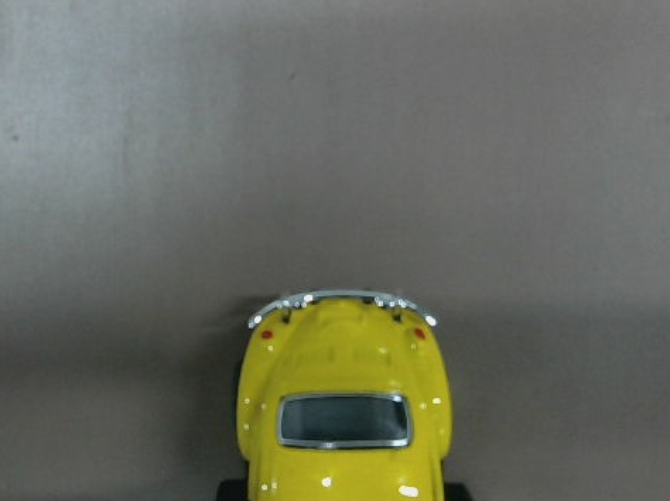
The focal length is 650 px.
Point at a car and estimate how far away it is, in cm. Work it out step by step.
Position in the image: (342, 441)
Edges: (243, 456), (444, 456)
Size in the image = 444 - 243 = 201 px
Real size ≈ 4.2 cm
Depth = focal length · real size / size in the image = 650 · 4.2 / 201 = 13.6 cm
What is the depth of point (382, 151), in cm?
15.4
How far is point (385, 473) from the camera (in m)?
0.129
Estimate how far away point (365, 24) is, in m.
0.151
